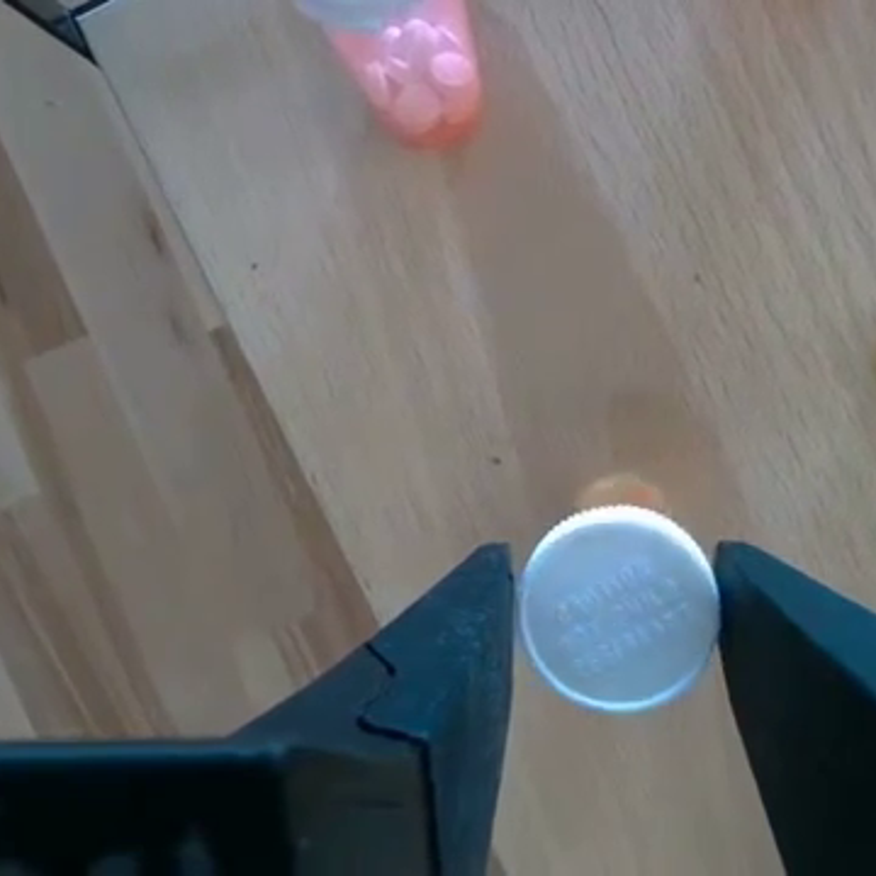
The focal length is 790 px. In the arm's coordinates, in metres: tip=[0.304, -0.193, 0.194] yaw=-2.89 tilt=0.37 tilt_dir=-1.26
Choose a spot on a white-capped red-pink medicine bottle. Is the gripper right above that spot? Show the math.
White-capped red-pink medicine bottle: pixel (614, 611)
Going straight down, the gripper lands at: (627, 572)
Error right in the image ≈ -0.003 m
Error up in the image ≈ -0.002 m
Image right, in the arm's axes = (cos(yaw), sin(yaw)) = (cos(-2.89), sin(-2.89)) = (-0.969, -0.249)
Image up, in the arm's axes = (-sin(yaw), cos(yaw)) = (0.249, -0.969)
Move = error right × image right + error up × image up = -0.003 × (-0.969, -0.249) + (-0.002) × (0.249, -0.969) = (0.002, 0.003) m
New position = tip + move = (0.304, -0.193) + (0.002, 0.003) = (0.306, -0.190) m
Length of the move = √(0.002² + 0.003²) = 0.004 m
Lined up (within 0.02 m)? 0.004 < 0.02, so yes
